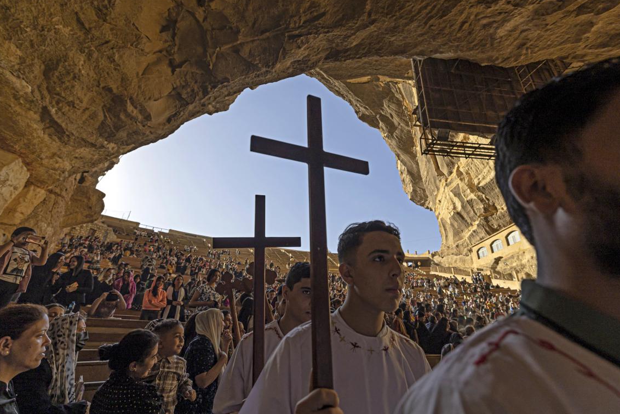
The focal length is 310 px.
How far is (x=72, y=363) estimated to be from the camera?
8.95ft

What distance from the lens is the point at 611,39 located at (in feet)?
29.0

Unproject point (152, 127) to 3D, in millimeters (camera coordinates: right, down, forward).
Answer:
(-3408, -1720, 6735)

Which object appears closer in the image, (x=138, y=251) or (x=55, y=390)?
(x=55, y=390)

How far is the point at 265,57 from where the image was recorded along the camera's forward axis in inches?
254

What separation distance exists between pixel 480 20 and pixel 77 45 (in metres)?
8.07

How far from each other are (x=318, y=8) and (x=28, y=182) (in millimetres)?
7426

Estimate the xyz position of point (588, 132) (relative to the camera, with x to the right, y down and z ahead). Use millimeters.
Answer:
(592, -157, 671)

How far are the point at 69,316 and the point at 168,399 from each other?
125 centimetres

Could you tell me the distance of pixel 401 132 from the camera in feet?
86.9

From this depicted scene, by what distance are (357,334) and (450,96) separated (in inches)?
479

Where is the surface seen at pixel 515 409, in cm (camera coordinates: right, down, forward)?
(29, 29, 45)

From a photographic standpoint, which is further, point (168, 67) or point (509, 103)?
point (509, 103)

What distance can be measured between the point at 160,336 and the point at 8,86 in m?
5.43

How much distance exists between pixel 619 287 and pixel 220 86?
7.15 meters

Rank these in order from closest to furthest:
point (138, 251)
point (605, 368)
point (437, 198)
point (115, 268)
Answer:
point (605, 368) → point (115, 268) → point (138, 251) → point (437, 198)

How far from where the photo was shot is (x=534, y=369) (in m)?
0.49

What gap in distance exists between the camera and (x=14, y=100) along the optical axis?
5.41 meters

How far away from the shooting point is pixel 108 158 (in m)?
7.40

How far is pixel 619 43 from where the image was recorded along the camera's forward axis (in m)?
8.81

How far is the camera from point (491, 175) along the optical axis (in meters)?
22.4

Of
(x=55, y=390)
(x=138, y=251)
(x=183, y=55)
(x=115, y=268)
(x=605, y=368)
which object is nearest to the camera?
(x=605, y=368)
